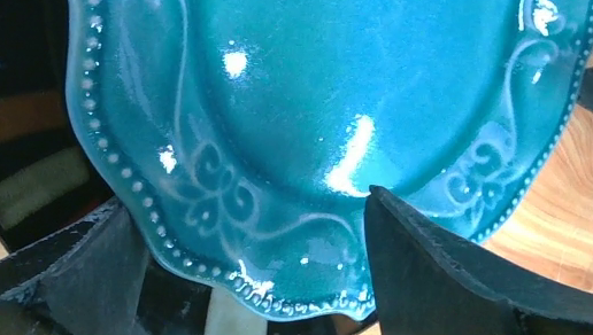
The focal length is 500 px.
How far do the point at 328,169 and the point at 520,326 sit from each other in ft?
0.33

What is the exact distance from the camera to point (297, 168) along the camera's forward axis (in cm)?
15.3

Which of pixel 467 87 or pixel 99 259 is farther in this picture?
pixel 467 87

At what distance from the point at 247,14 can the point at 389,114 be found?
0.209 feet

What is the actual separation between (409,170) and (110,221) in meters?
0.11

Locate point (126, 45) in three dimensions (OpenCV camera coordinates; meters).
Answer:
(-0.037, -0.027, 0.104)

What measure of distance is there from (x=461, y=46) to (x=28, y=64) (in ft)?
0.47

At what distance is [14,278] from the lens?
0.254 ft

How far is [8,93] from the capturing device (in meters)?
0.11

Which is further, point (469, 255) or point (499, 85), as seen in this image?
point (499, 85)

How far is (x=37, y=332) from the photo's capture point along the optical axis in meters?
0.07

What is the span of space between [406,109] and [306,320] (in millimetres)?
85

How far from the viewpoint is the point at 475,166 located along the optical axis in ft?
0.64

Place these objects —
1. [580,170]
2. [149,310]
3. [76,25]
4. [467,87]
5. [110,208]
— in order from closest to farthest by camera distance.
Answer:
[76,25] → [110,208] → [149,310] → [467,87] → [580,170]

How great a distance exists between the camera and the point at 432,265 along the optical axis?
9.4cm

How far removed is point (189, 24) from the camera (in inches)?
4.63

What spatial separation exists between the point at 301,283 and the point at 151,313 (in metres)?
0.05

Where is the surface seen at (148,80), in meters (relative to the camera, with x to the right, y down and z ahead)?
(-0.034, -0.020, 0.110)

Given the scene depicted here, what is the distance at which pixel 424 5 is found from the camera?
169mm

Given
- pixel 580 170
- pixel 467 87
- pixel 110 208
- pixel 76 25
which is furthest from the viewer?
pixel 580 170

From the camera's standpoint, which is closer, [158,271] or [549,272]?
[158,271]

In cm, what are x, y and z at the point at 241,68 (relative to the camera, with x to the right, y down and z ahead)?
(-1.5, -2.8, 13.6)

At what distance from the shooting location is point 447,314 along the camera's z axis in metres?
0.09
